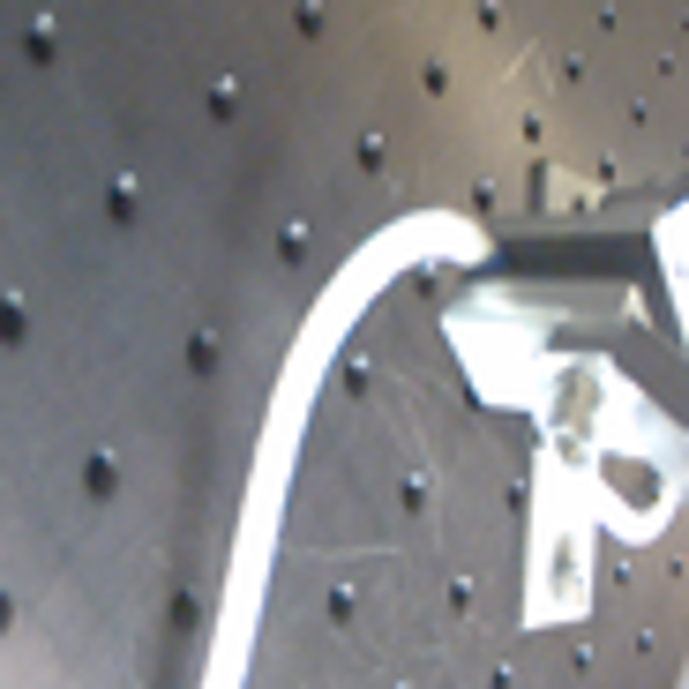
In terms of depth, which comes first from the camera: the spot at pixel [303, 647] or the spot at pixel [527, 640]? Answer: The spot at pixel [303, 647].
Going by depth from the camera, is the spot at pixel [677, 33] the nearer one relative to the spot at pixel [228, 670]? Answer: No.
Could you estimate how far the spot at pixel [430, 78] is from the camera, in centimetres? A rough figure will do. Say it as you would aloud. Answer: Eighteen centimetres.
